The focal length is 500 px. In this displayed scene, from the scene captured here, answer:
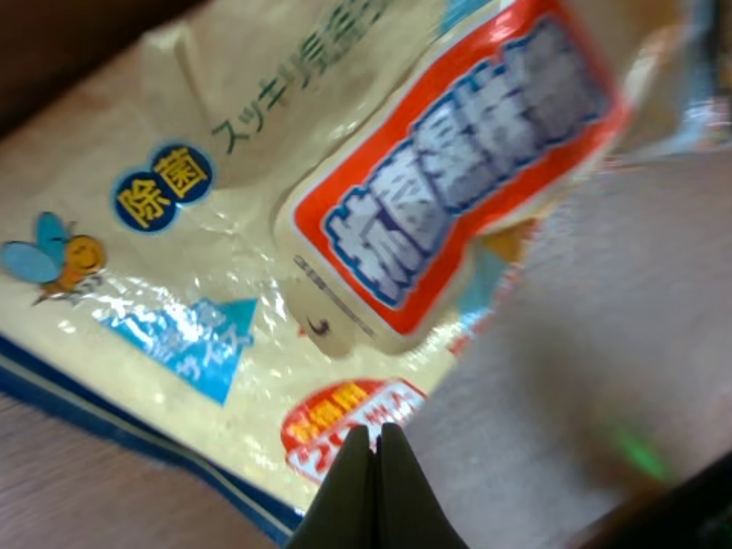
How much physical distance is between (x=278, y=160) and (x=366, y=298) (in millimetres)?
39

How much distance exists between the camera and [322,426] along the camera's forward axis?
0.433 ft

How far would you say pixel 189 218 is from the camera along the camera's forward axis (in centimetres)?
11.7

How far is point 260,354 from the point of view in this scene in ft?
0.409

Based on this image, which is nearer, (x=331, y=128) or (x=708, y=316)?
(x=331, y=128)

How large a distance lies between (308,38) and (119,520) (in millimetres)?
160

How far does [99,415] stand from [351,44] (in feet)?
0.403

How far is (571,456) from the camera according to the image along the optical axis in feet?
0.851

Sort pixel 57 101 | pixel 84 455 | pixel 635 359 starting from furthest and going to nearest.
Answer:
pixel 635 359 → pixel 84 455 → pixel 57 101

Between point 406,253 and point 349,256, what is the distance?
1.4 cm

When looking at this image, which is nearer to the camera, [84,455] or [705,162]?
[84,455]

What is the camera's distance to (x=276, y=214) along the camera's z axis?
0.118 m

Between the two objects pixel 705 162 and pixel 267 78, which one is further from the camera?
pixel 705 162

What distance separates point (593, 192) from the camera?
18.6cm

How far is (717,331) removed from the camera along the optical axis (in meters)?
0.266

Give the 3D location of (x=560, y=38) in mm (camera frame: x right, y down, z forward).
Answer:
(46, -55, 114)

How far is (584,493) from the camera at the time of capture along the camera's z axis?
0.283m

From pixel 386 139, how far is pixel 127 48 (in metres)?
0.061

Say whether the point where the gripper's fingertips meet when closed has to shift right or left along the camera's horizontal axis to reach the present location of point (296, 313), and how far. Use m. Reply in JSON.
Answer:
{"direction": "left", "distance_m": 0.019}

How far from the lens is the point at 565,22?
0.370 feet

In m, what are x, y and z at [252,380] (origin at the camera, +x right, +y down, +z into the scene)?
(-0.029, 0.027, 0.126)

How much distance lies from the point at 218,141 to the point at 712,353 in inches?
11.42

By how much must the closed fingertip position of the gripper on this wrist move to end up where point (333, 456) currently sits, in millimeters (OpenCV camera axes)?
(-11, 16, 41)

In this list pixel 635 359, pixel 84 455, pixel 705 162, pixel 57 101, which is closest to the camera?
pixel 57 101

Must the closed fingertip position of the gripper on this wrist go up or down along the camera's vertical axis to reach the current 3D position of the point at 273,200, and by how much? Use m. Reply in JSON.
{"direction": "up", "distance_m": 0.051}

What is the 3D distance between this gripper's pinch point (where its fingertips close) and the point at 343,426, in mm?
39

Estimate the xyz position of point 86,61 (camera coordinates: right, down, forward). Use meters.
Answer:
(-0.062, -0.047, 0.110)
